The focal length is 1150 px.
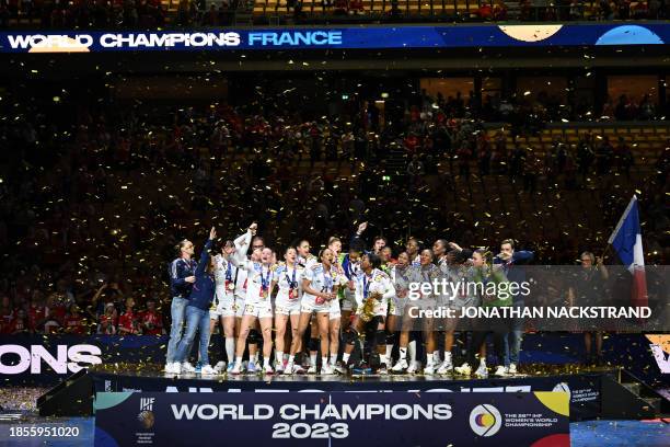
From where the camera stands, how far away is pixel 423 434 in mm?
11414

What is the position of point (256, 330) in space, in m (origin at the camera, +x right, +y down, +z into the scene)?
(-1.05, 1.43, 15.42)

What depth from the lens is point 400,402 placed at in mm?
11414

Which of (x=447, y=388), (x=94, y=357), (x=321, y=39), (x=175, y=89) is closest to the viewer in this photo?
(x=447, y=388)

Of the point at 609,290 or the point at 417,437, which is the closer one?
the point at 417,437

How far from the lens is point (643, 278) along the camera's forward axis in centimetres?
1645

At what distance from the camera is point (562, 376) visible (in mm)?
14547

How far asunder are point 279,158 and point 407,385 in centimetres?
1084

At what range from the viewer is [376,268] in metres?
14.8

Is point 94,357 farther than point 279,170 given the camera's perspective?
No

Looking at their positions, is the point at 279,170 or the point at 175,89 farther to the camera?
the point at 175,89

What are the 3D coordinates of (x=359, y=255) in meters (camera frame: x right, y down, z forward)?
(0.32, 0.41, 14.77)

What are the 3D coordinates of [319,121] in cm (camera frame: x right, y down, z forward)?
(-36, -234, 2630)

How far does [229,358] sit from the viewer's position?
14852 mm

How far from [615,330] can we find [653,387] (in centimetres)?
105

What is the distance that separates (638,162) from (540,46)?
12.0 feet

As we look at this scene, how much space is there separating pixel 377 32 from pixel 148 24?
457 cm

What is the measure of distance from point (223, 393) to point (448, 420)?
224 centimetres

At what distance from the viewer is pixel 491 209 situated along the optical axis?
23.4m

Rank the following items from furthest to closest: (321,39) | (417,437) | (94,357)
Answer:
1. (321,39)
2. (94,357)
3. (417,437)

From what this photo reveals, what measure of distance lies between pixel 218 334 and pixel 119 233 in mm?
7539

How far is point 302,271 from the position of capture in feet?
47.8

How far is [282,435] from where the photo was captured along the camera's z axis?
448 inches
